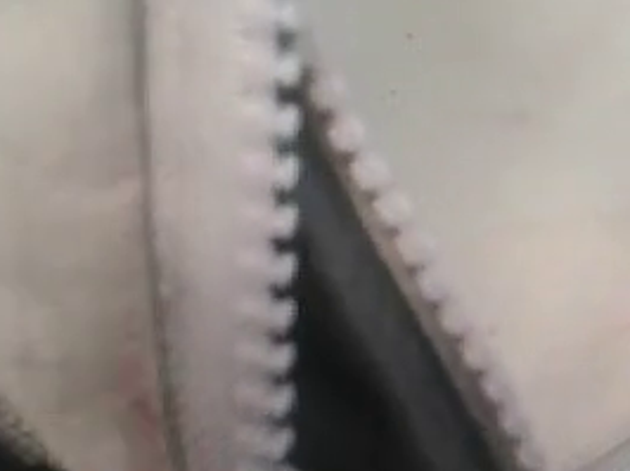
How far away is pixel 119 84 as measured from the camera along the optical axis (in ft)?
0.284

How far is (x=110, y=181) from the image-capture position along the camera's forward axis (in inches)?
3.48

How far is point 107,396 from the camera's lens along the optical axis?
0.313 feet

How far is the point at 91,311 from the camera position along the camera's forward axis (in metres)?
0.092

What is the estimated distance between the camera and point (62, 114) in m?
0.088

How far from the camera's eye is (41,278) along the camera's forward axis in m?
0.092

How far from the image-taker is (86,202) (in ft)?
0.293

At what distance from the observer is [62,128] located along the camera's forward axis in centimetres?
8.8

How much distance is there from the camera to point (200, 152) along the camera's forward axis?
0.276 feet
